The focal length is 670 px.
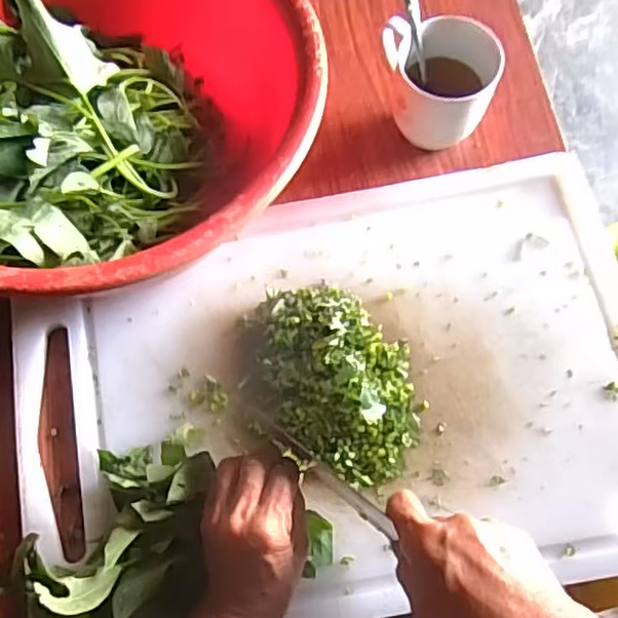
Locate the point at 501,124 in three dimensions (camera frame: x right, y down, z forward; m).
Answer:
(0.170, -0.161, 0.633)

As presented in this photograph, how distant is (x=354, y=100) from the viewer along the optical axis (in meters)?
0.643

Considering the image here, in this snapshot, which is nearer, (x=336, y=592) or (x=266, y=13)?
(x=336, y=592)

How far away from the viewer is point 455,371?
525 millimetres

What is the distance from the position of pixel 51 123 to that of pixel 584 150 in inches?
40.19

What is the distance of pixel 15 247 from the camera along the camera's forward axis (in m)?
0.426

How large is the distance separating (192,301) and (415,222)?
19.7 centimetres

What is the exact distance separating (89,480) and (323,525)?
17.7 centimetres

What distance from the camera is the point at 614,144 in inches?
49.03

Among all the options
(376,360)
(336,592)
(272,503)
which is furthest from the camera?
(376,360)

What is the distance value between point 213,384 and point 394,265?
17.9 cm

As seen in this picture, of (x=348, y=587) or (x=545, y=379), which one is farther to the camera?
(x=545, y=379)

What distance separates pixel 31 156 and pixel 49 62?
89 millimetres

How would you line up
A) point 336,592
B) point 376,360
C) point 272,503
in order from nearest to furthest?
point 272,503, point 336,592, point 376,360

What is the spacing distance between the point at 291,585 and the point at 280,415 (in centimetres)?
13.1

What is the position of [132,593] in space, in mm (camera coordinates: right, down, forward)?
(-119, 193, 428)

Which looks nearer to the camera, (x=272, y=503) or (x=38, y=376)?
(x=272, y=503)

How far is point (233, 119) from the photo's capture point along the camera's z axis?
59.9 cm

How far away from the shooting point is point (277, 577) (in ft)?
1.321

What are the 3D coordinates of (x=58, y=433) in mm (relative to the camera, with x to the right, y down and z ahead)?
(-196, 97, 501)

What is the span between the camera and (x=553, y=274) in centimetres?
56.1

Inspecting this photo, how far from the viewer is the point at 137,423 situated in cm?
49.7

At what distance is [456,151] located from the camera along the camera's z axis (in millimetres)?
625
